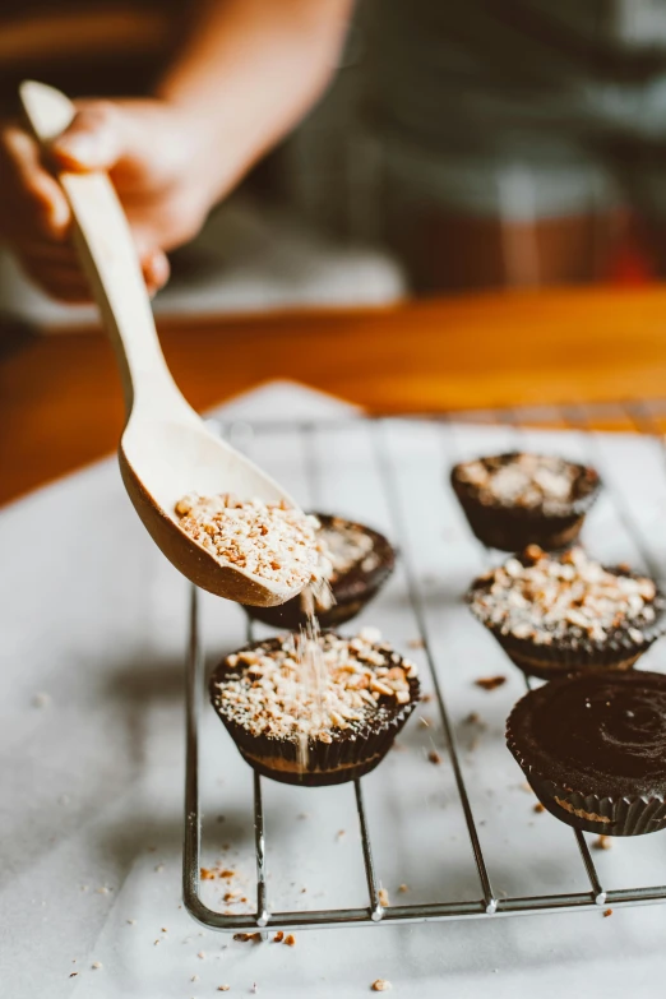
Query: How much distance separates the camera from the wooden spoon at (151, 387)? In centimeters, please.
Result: Somewhere near 52.5 cm.
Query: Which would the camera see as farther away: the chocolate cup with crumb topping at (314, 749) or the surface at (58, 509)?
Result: My answer is the surface at (58, 509).
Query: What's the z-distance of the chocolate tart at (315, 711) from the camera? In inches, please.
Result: The chocolate tart at (315, 711) sits about 20.0 in away.
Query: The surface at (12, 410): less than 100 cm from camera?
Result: yes
